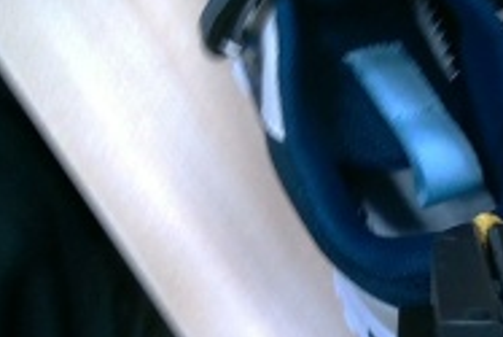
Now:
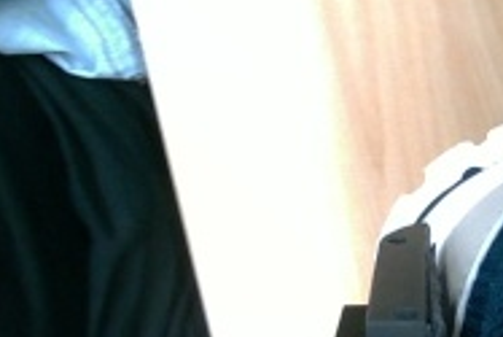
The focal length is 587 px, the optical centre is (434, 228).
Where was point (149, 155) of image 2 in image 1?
[18, 134]
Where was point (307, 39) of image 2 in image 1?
out of view
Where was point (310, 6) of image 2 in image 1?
out of view
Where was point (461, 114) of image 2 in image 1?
out of view
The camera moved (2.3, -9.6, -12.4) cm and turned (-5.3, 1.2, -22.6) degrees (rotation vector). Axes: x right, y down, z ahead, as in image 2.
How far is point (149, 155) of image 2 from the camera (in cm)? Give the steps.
Same point in image 1: (18, 134)
Lens distortion: small
With the camera's turn undone = (18, 134) rotated by (5.3, -1.2, 22.6) degrees = (68, -87)
Shift in y = -87 - 155 = -242 px
Pixels from centre = -87 - 228 = -315 px
Depth = (focal length * move down - pixels from centre * move ahead) / shift = (587 * (-9.6) - (-315) * (-12.4)) / (-242) = (-5635.2 - 3906) / (-242) = -9541.2 / (-242) = 39.4 cm
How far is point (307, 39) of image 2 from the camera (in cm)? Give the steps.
Same point in image 1: out of view, so can't triangulate
Estimated depth ~ 34.9 cm
